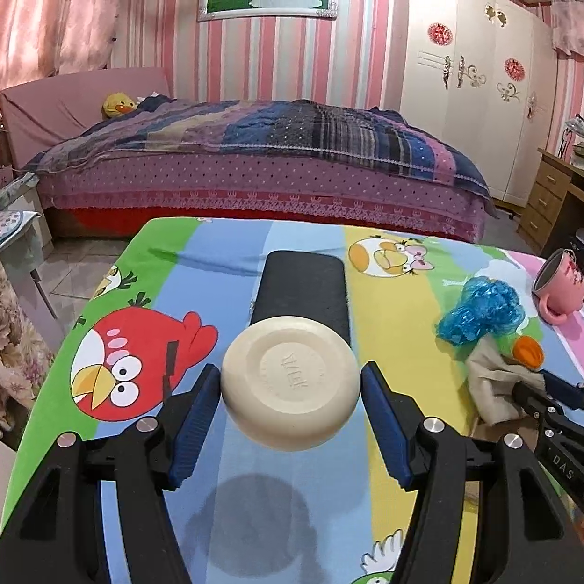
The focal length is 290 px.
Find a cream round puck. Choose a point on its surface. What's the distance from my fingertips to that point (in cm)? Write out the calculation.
Where the fingertips would meet: at (288, 373), depth ≈ 13.1 cm
Cream round puck: at (290, 374), depth ≈ 10.8 cm
Forward = object depth - fingertip depth = 10.8 - 13.1 = -2.3 cm
Right of the fingertips ≈ 0.1 cm
Down from the fingertips ≈ -0.5 cm
Straight-line distance = sqrt(forward^2 + right^2 + down^2) = sqrt((-2.3)^2 + 0.1^2 + (-0.5)^2) = 2.4 cm
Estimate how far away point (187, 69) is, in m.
2.10
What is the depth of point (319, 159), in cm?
88.6
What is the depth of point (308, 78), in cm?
215.6
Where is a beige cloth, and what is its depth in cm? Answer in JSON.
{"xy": [493, 378], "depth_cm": 17.7}
